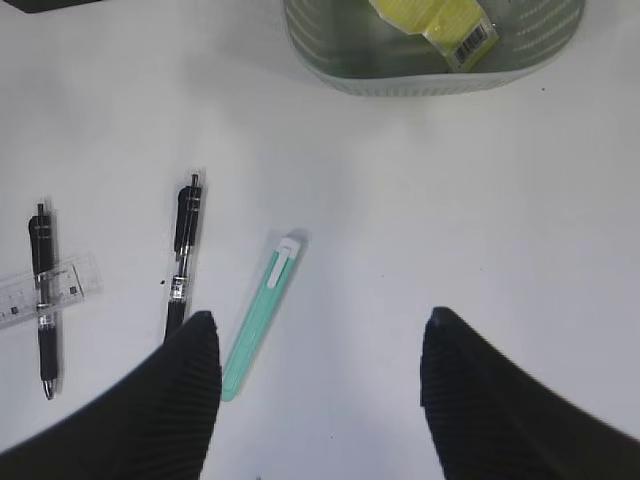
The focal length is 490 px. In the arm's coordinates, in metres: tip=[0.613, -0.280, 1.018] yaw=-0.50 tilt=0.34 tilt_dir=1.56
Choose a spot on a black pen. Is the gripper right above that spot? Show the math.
Black pen: pixel (190, 195)
Going straight down, the gripper lands at: (363, 217)
Offset right in the picture ~ -0.123 m
Offset up in the picture ~ 0.015 m
Picture right, in the arm's axes = (cos(yaw), sin(yaw)) = (cos(-0.50), sin(-0.50)) = (0.878, -0.479)
Picture up, in the arm's axes = (-sin(yaw), cos(yaw)) = (0.479, 0.878)
Move = offset right * picture right + offset up * picture up = -0.123 * (0.878, -0.479) + 0.015 * (0.479, 0.878) = (-0.101, 0.072) m
Goal = tip + move = (0.613, -0.280) + (-0.101, 0.072) = (0.512, -0.208) m
Distance to move = sqrt((-0.101)**2 + 0.072**2) = 0.124 m
Lined up (within 0.02 m)? 0.124 >= 0.02, so no
